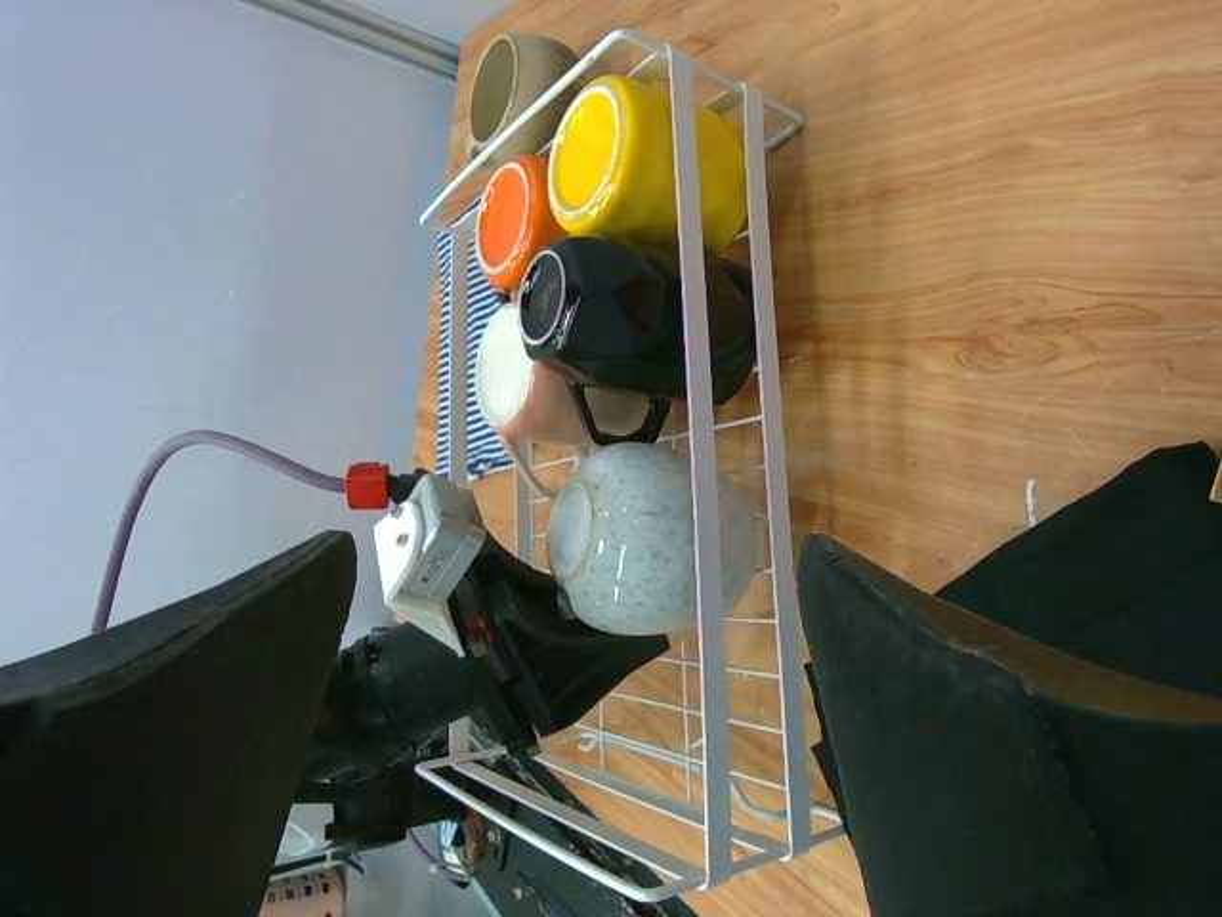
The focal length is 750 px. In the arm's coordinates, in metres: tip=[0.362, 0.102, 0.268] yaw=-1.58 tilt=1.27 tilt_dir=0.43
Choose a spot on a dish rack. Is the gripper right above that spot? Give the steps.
Dish rack: at (680, 721)
Spot straight below the gripper: (1059, 566)
Offset right in the picture ≈ -0.258 m
Offset up in the picture ≈ -0.095 m
Picture right, in the arm's axes = (cos(yaw), sin(yaw)) = (cos(-1.58), sin(-1.58)) = (-0.009, -1.000)
Picture up, in the arm's axes = (-sin(yaw), cos(yaw)) = (1.000, -0.009)
Move = offset right * picture right + offset up * picture up = -0.258 * (-0.009, -1.000) + (-0.095) * (1.000, -0.009) = (-0.093, 0.259) m
New position = tip + move = (0.362, 0.102) + (-0.093, 0.259) = (0.269, 0.361) m
Length of the move = sqrt((-0.093)^2 + 0.259^2) = 0.275 m
Lined up (within 0.02 m)? 0.275 >= 0.02, so no
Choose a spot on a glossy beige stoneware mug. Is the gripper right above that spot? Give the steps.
Glossy beige stoneware mug: at (527, 405)
Spot straight below the gripper: (1059, 566)
Offset right in the picture ≈ -0.228 m
Offset up in the picture ≈ 0.092 m
Picture right, in the arm's axes = (cos(yaw), sin(yaw)) = (cos(-1.58), sin(-1.58)) = (-0.009, -1.000)
Picture up, in the arm's axes = (-sin(yaw), cos(yaw)) = (1.000, -0.009)
Move = offset right * picture right + offset up * picture up = -0.228 * (-0.009, -1.000) + 0.092 * (1.000, -0.009) = (0.094, 0.227) m
New position = tip + move = (0.362, 0.102) + (0.094, 0.227) = (0.456, 0.329) m
Length of the move = sqrt(0.094^2 + 0.227^2) = 0.246 m
Lined up (within 0.02 m)? 0.246 >= 0.02, so no
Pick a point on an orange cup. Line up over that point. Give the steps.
Orange cup: at (516, 224)
Spot straight below the gripper: (1059, 566)
Offset right in the picture ≈ -0.242 m
Offset up in the picture ≈ 0.207 m
Picture right, in the arm's axes = (cos(yaw), sin(yaw)) = (cos(-1.58), sin(-1.58)) = (-0.009, -1.000)
Picture up, in the arm's axes = (-sin(yaw), cos(yaw)) = (1.000, -0.009)
Move = offset right * picture right + offset up * picture up = -0.242 * (-0.009, -1.000) + 0.207 * (1.000, -0.009) = (0.209, 0.240) m
New position = tip + move = (0.362, 0.102) + (0.209, 0.240) = (0.571, 0.342) m
Length of the move = sqrt(0.209^2 + 0.240^2) = 0.318 m
Lined up before the move (within 0.02 m)? 0.318 >= 0.02, so no
